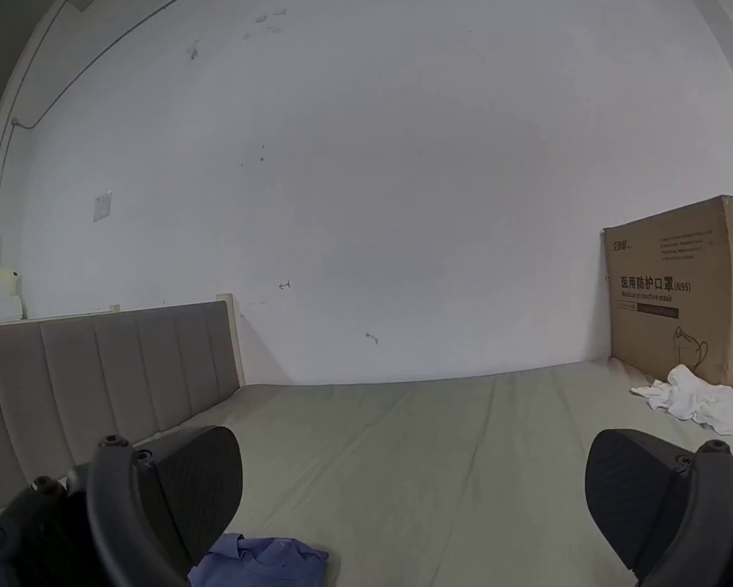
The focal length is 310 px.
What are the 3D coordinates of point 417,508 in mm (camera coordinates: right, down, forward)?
(67, 341, 415)

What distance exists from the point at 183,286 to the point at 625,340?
1857 millimetres

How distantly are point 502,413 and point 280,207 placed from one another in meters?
1.077

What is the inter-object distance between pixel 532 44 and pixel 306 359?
1657 millimetres

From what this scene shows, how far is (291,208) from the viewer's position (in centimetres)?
120.0

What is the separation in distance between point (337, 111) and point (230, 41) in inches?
36.46

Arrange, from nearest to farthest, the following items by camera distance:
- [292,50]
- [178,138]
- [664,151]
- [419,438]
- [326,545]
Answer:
[326,545]
[419,438]
[664,151]
[292,50]
[178,138]

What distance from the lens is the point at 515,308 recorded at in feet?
3.365

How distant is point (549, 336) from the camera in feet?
3.277

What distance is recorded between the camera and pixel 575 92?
2.943ft

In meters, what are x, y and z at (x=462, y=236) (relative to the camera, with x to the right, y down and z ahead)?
(0.339, -0.203, 1.057)

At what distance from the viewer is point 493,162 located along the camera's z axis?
39.83 inches

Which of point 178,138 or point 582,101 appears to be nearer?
point 582,101

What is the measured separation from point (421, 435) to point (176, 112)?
6.162 feet

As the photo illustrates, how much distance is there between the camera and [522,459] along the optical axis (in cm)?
48.3

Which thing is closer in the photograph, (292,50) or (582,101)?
(582,101)

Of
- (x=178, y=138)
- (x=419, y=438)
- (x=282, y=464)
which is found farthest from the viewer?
(x=178, y=138)

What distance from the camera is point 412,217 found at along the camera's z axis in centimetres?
109.5

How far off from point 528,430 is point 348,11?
1.837m

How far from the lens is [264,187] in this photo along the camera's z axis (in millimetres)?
1223

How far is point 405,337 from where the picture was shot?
1.120m

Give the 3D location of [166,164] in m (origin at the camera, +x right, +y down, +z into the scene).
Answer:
(-1.070, -0.645, 1.343)

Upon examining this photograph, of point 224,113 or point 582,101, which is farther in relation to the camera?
point 224,113
